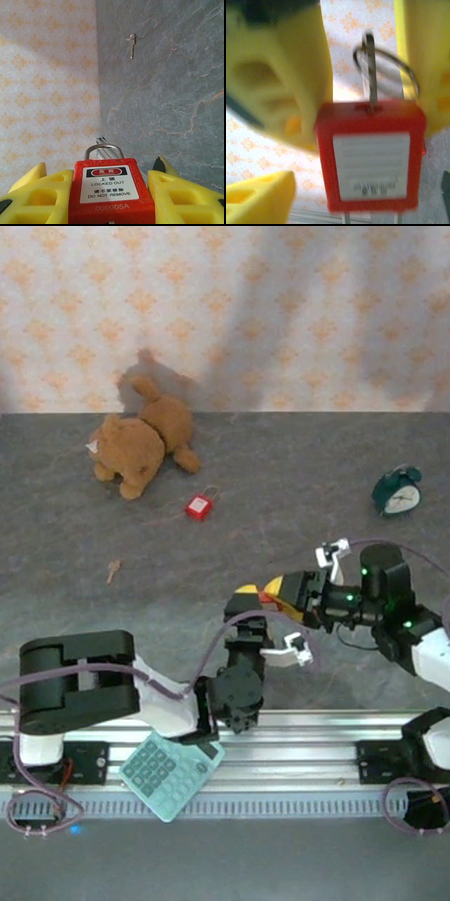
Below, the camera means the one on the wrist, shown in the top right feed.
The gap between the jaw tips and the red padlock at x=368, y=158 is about 31 mm.
